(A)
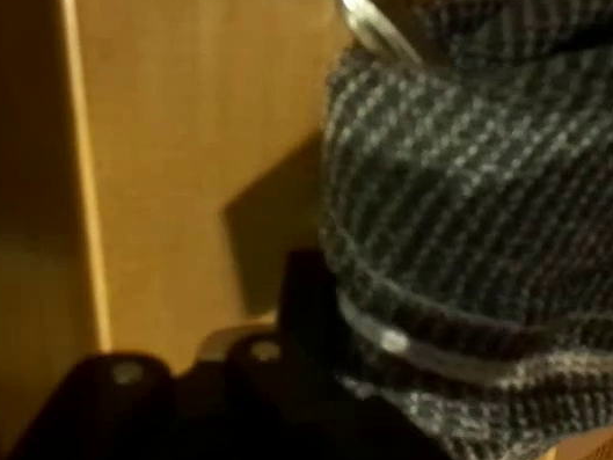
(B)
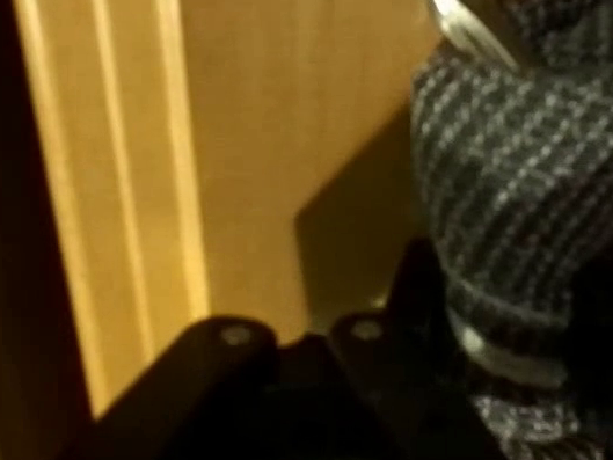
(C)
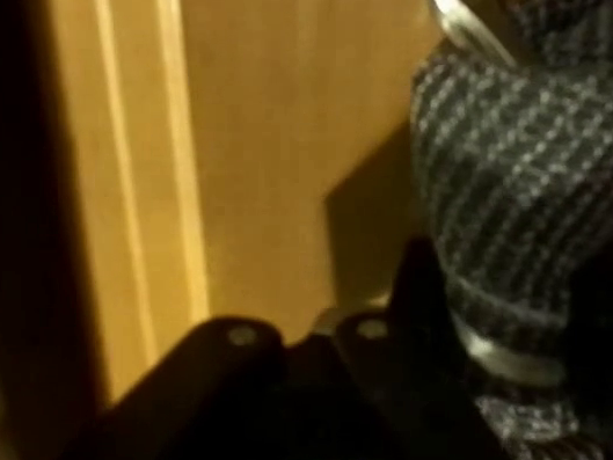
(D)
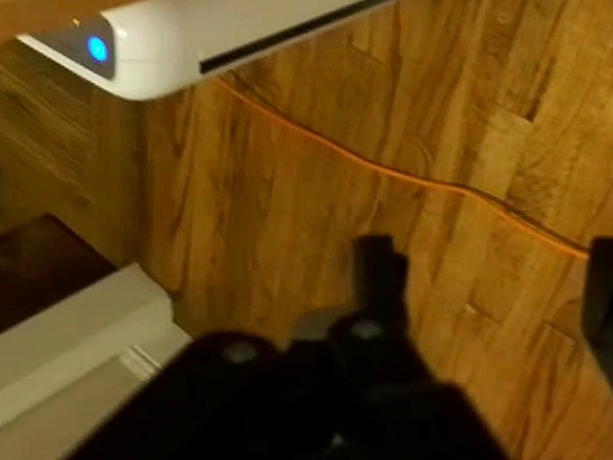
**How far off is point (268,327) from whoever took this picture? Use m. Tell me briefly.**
Roughly 1.614 m from the viewpoint.

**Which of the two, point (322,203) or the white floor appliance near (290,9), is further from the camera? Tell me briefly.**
Point (322,203) is the more distant one.

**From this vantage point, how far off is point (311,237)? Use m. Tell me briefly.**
1.413 m.

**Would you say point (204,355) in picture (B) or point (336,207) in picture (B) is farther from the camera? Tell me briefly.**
That would be point (336,207) in picture (B).

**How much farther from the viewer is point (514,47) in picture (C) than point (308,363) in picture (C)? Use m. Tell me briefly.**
0.020 m more distance.

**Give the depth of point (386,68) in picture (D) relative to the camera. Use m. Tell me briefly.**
It's 1.158 m away.

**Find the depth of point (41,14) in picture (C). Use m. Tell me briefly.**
Estimated at 0.132 m.

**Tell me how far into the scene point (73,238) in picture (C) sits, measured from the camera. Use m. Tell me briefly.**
The camera is 0.152 m from point (73,238) in picture (C).

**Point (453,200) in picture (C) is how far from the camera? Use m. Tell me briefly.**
Point (453,200) in picture (C) sits about 0.142 m away.

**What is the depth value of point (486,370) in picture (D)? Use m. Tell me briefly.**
It's about 1.266 m away.

